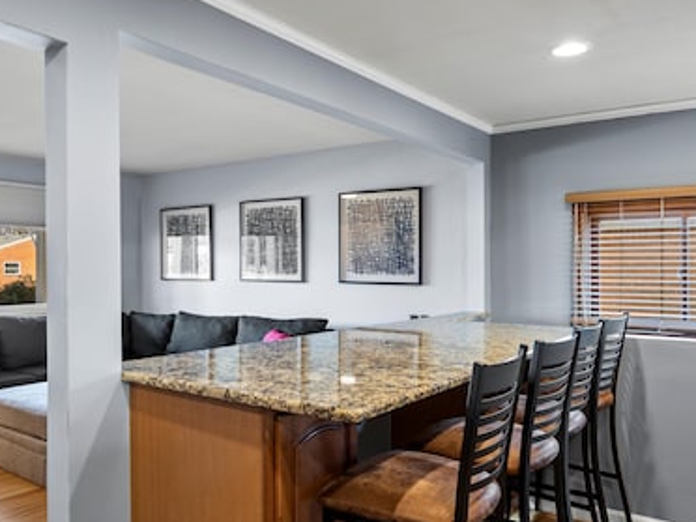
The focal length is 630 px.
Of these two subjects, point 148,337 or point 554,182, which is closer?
point 554,182

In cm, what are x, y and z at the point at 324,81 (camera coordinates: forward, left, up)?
(295, 12, 85)

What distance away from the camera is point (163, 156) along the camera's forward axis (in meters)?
5.85

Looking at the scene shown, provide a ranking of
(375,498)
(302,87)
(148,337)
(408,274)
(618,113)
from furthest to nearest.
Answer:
(148,337) → (408,274) → (618,113) → (302,87) → (375,498)

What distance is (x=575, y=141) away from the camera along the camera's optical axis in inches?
176

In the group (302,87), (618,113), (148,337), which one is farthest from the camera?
(148,337)

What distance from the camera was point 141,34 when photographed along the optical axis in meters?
2.02

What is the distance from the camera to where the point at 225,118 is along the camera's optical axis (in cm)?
441

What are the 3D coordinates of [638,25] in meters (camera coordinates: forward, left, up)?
(2.80, -1.24, 1.02)

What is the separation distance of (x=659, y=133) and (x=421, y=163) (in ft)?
5.42

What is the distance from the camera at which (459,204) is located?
4.90 metres

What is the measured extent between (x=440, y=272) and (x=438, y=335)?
6.51ft

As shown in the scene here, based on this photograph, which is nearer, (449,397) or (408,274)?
(449,397)

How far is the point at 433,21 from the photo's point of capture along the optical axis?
269 centimetres

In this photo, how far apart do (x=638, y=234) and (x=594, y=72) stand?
1300 millimetres

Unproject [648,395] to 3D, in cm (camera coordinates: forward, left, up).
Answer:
(321, -147, -66)

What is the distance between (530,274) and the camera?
463cm

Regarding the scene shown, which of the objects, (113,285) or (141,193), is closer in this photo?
(113,285)

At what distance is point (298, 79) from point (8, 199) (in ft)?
13.9

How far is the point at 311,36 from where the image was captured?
2768 millimetres

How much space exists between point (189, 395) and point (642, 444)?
2425 mm

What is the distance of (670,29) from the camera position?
2849 mm

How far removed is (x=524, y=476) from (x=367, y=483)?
1.68ft
